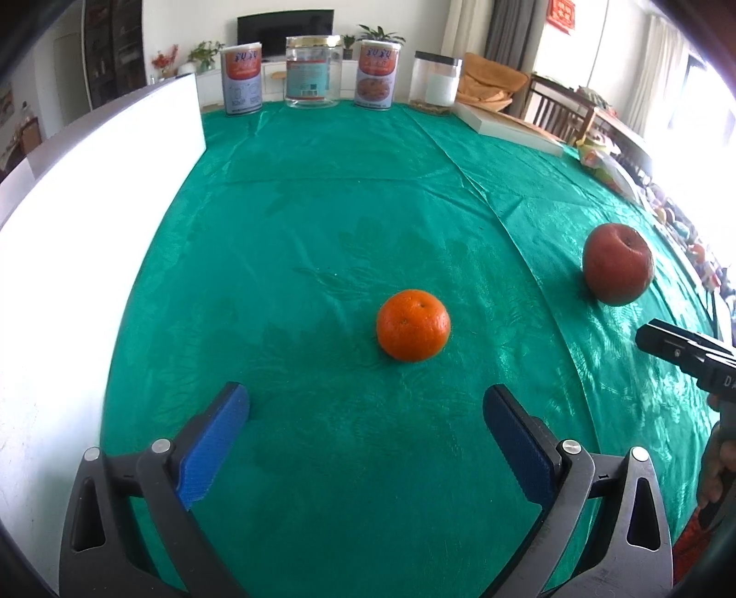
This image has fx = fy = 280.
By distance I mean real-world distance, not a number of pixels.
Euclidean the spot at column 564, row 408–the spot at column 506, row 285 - 87 millimeters.
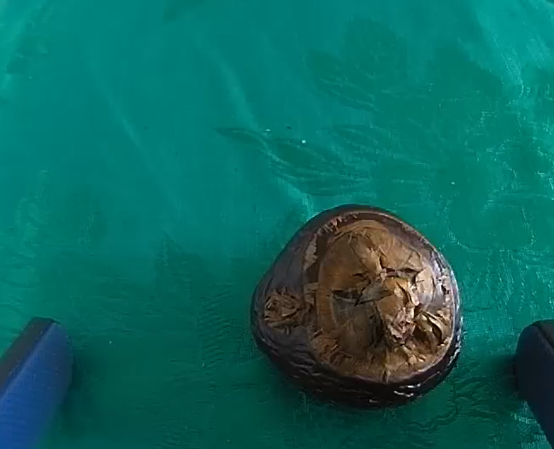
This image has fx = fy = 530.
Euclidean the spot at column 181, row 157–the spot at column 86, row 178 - 28 millimeters.
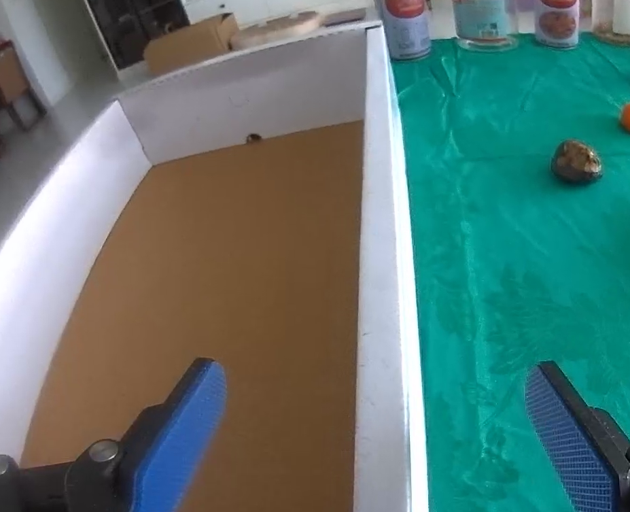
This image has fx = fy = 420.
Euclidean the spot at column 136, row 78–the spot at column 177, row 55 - 545 millimeters.
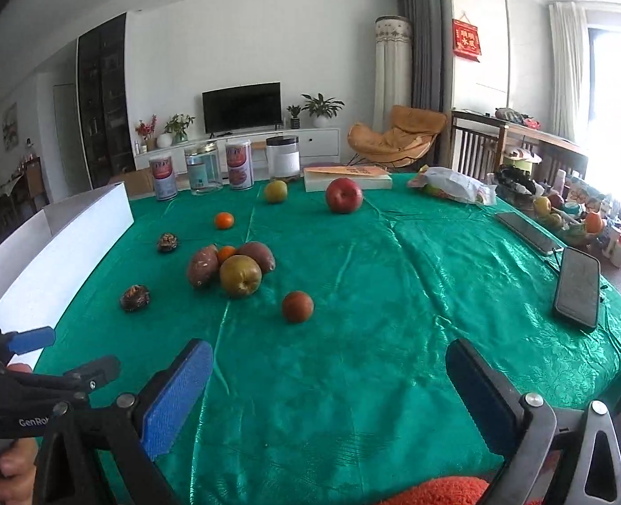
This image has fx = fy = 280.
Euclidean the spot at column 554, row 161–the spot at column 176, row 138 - 4314 millimeters.
